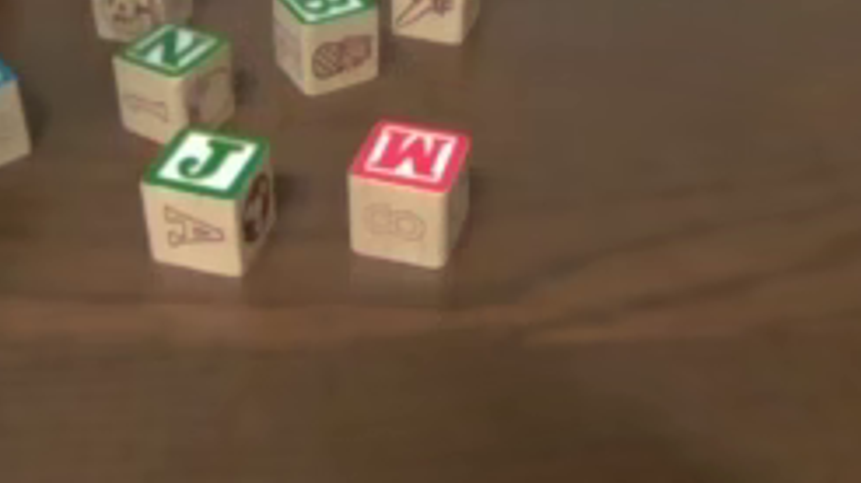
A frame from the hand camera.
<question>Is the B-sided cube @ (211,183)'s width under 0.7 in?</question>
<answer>No.</answer>
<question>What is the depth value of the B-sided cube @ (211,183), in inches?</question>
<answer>12.9 in.</answer>
